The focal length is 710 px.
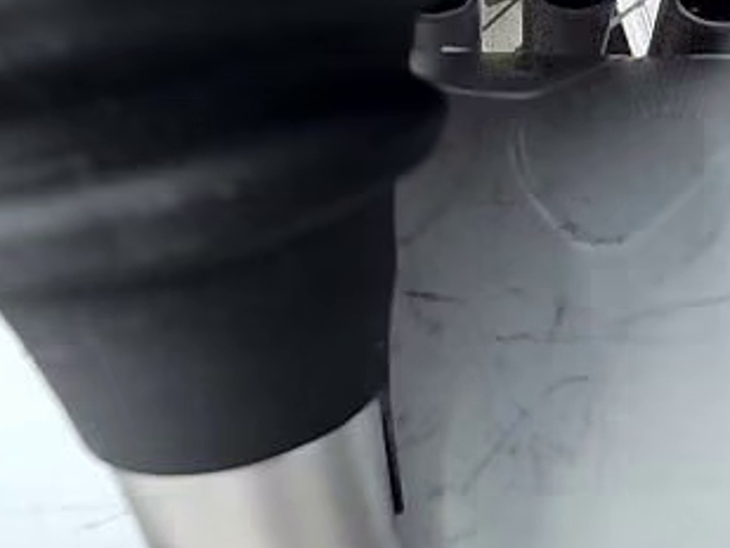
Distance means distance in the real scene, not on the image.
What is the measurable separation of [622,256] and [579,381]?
0.62 inches

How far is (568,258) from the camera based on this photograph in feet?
0.273

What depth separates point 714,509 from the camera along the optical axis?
0.259 ft

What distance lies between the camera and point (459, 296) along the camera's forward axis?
8.3 centimetres

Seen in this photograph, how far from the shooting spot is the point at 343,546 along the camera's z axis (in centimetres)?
6.9

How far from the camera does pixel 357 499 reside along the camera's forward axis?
0.226 ft

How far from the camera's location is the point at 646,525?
0.080m

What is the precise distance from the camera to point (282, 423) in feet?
0.203

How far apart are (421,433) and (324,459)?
0.065 feet

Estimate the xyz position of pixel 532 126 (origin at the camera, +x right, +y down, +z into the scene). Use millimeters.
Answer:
(21, -19, 90)

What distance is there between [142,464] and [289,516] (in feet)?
0.045

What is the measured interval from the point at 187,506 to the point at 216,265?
25 millimetres

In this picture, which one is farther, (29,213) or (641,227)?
(641,227)

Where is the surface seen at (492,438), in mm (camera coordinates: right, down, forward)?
(15, 20, 82)

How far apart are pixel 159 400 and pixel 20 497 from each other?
3.9cm

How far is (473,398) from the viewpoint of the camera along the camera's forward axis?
8.2 centimetres

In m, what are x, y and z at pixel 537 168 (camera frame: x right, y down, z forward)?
(0.021, -0.013, 0.088)

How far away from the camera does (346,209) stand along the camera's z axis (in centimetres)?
5.6

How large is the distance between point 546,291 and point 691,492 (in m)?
0.030

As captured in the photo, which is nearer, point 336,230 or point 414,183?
point 336,230

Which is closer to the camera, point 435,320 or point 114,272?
point 114,272
